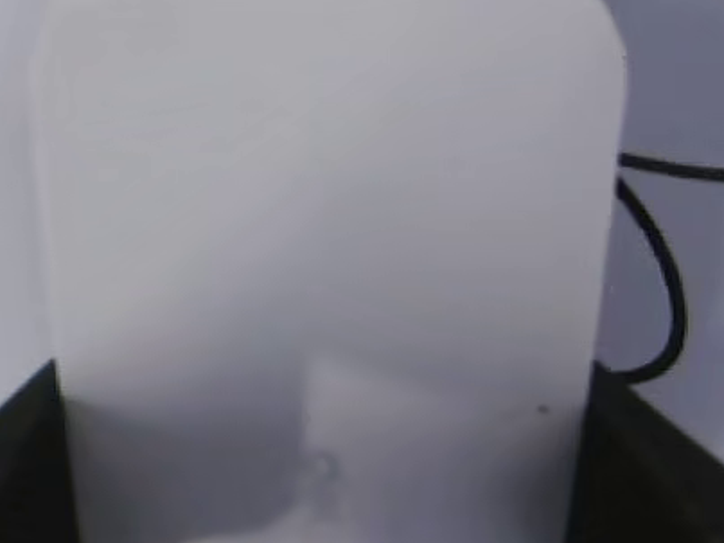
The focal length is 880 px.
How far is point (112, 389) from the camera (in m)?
0.101
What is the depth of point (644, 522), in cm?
8.5
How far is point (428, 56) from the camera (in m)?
0.089
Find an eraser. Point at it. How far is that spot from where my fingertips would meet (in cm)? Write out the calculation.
Where the fingertips would meet: at (319, 409), depth ≈ 12.1 cm
Eraser: at (324, 186), depth ≈ 9.3 cm
Forward = object depth - fingertip depth = 9.3 - 12.1 = -2.8 cm
Right of the fingertips ≈ 0.1 cm
Down from the fingertips ≈ -3.0 cm
Straight-line distance = √(forward² + right² + down²) = √((-2.8)² + 0.1² + (-3.0)²) = 4.1 cm
